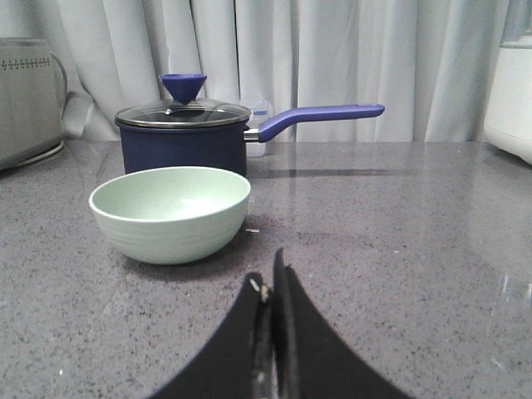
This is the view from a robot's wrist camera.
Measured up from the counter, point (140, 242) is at 4 cm.
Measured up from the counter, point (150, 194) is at 4 cm.
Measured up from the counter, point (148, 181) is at 5 cm.
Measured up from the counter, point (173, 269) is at 0 cm.
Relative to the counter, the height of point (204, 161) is 4 cm.
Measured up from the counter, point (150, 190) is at 4 cm.
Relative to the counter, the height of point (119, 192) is 5 cm.
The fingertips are 10 cm off the counter.
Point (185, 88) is 12 cm above the counter.
